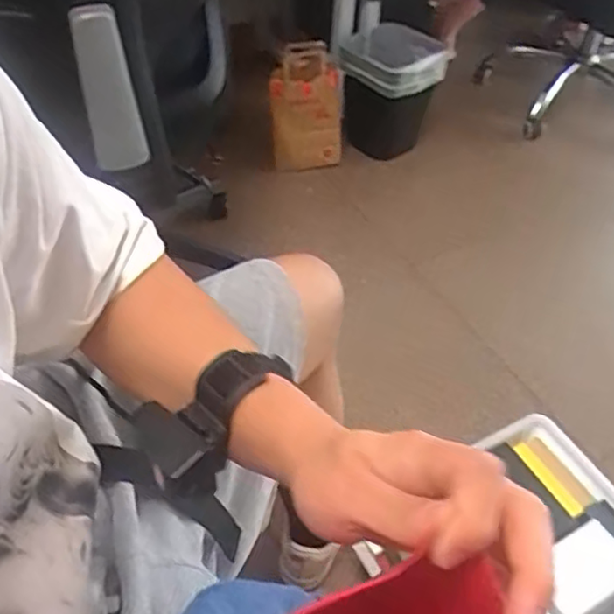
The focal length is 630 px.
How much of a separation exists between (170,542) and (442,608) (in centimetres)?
28.1

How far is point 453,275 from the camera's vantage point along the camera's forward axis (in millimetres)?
1542

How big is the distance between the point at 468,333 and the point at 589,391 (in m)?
0.279

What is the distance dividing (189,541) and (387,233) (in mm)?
1243

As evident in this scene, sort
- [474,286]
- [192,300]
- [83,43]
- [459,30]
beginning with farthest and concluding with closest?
[459,30] → [474,286] → [83,43] → [192,300]

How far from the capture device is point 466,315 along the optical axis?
1488 mm

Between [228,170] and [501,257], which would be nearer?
[501,257]

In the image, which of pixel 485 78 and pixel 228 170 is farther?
pixel 485 78

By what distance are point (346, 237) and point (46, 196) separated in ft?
4.523

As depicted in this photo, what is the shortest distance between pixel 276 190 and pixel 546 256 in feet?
2.531

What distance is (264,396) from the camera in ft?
1.220

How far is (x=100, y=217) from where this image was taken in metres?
0.408

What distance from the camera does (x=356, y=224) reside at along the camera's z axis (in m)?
1.715

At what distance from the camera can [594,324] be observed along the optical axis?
1.409 m

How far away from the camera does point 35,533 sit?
1.092ft

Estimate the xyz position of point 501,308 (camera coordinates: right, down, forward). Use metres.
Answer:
(0.452, 0.003, 1.466)

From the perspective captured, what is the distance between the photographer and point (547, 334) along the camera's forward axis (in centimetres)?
139.8

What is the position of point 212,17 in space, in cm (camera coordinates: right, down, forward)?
(-16.6, -51.2, 111.5)

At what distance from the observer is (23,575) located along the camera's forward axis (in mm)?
318

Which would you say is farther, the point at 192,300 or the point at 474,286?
the point at 474,286

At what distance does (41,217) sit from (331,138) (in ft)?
4.902

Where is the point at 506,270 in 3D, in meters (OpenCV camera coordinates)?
(0.487, -0.088, 1.535)

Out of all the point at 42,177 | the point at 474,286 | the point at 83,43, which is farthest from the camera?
the point at 474,286
